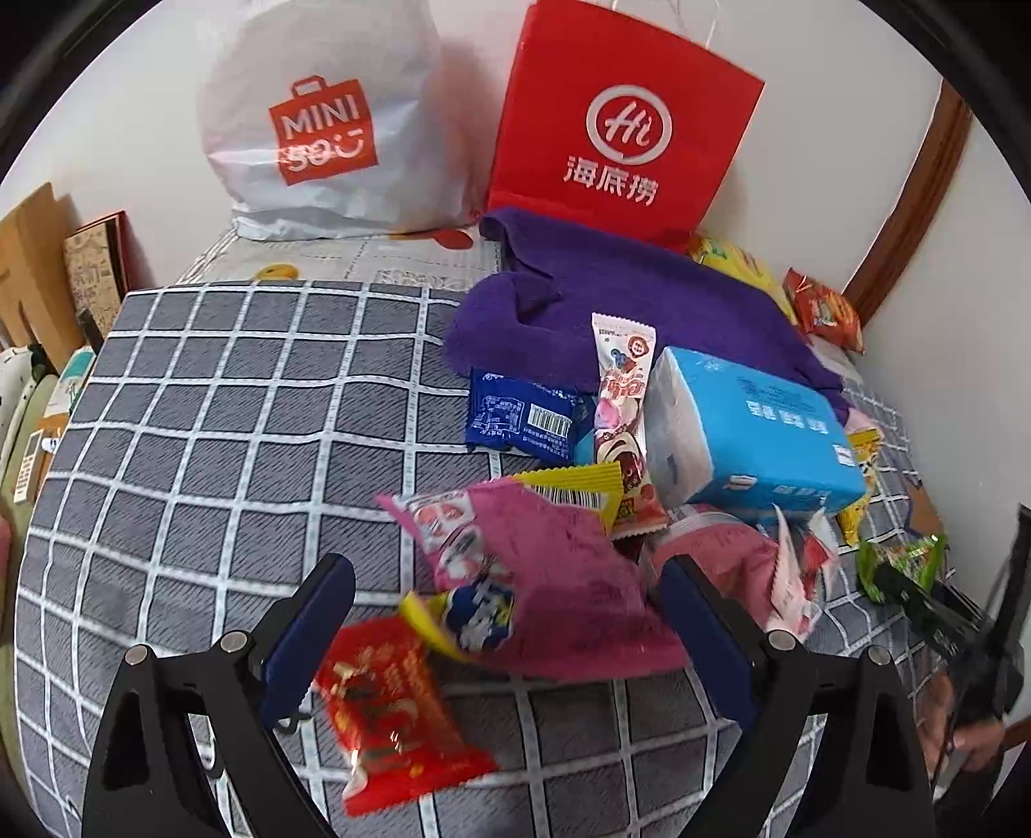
How long is the dark blue packet at (x=522, y=416) from one end to the other (millimetres)? Format: JSON
=> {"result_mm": 57}
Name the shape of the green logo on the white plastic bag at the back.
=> The logo is red, shaped like a shopping bag
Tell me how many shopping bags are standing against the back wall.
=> Two
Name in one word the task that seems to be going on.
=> Grasping
